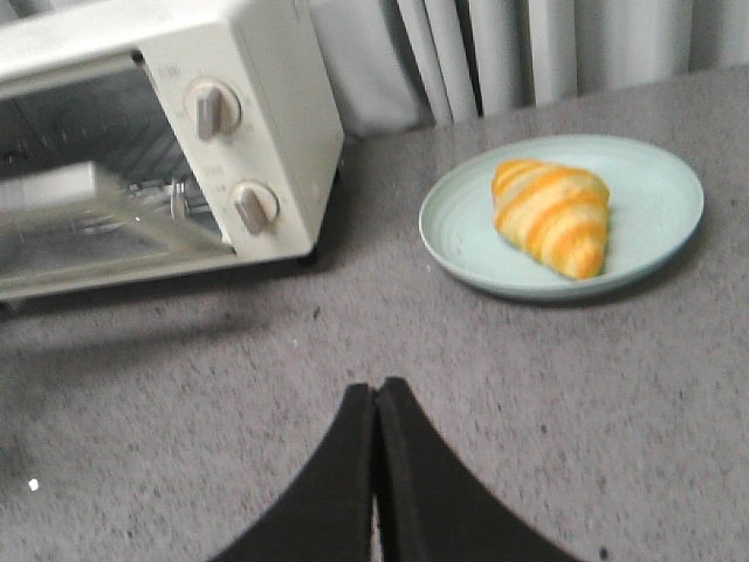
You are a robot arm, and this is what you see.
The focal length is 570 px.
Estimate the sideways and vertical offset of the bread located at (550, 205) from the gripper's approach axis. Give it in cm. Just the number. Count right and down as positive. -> +12.4, +2.9
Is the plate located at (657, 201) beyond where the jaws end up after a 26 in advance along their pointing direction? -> no
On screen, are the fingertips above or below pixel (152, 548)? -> above
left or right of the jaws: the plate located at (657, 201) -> right
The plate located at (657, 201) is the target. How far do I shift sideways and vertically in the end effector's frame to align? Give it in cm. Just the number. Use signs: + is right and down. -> +21.3, +3.4
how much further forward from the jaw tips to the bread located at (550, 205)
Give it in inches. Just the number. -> 11.5
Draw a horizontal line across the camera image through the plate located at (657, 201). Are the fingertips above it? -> no
